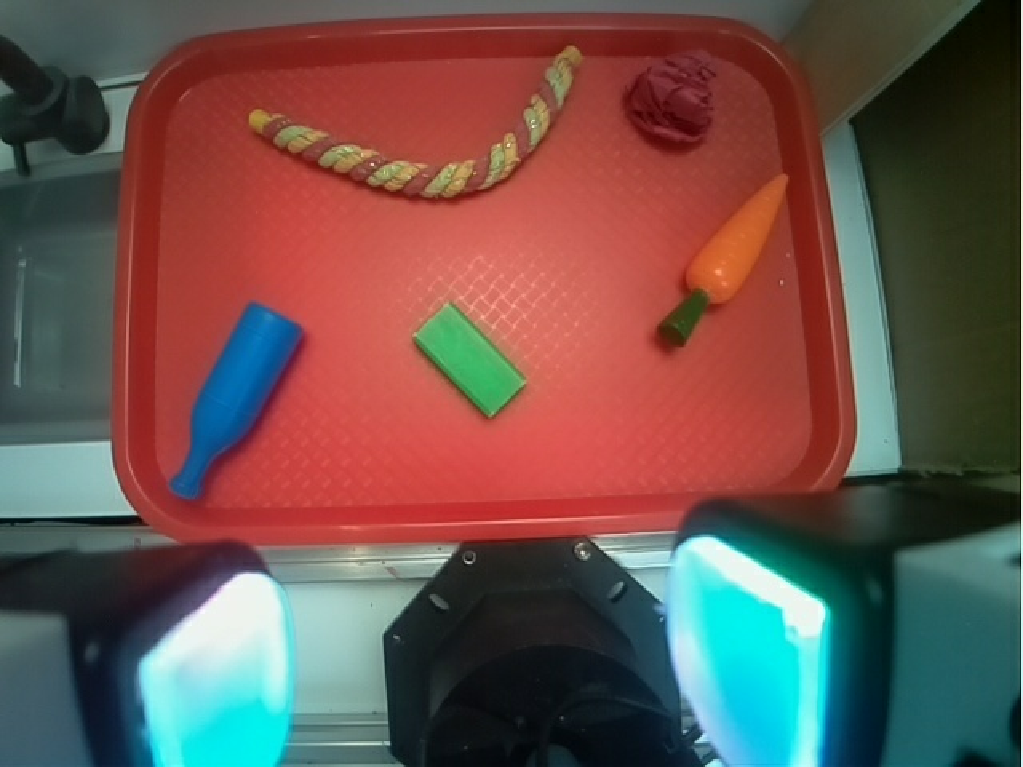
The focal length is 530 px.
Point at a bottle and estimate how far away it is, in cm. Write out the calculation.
Location: (238, 397)
Opposite edges: (179, 496), (278, 314)
Apparent size = √((278 - 179)² + (496 - 314)²) = 207 px
Actual size ≈ 11.2 cm
Depth = focal length × actual size / apparent size = 530 × 11.2 / 207 = 28.7 cm
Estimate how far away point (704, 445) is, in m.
0.293
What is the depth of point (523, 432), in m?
0.292
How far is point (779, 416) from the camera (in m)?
0.295
